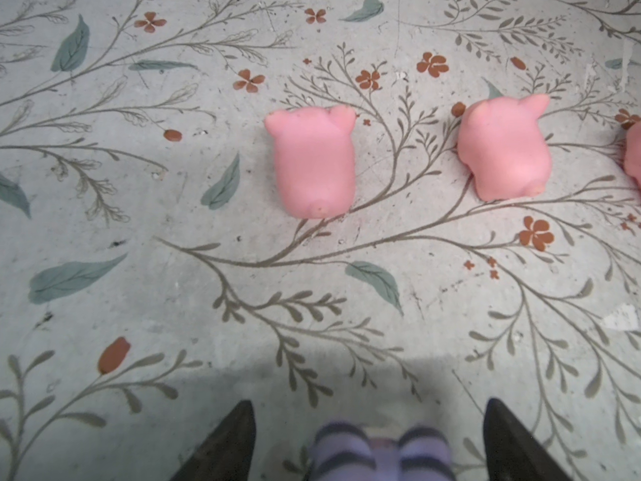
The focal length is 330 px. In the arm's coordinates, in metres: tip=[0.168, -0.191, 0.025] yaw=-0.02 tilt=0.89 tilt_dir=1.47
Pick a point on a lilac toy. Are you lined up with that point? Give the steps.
Lilac toy: at (381, 467)
Where the gripper would land, going straight down: (365, 422)
Offset right in the image ≈ 0.000 m
Offset up in the image ≈ -0.005 m
Image right, in the arm's axes = (cos(yaw), sin(yaw)) = (cos(-0.02), sin(-0.02)) = (1.000, -0.020)
Image up, in the arm's axes = (-sin(yaw), cos(yaw)) = (0.020, 1.000)
Move = offset right × image right + offset up × image up = 0.000 × (1.000, -0.020) + (-0.005) × (0.020, 1.000) = (0.000, -0.005) m
Goal = tip + move = (0.168, -0.191) + (0.000, -0.005) = (0.168, -0.196) m
Distance to move = √(0.000² + (-0.005)²) = 0.005 m
Lined up (within 0.02 m)? 0.005 < 0.02, so yes
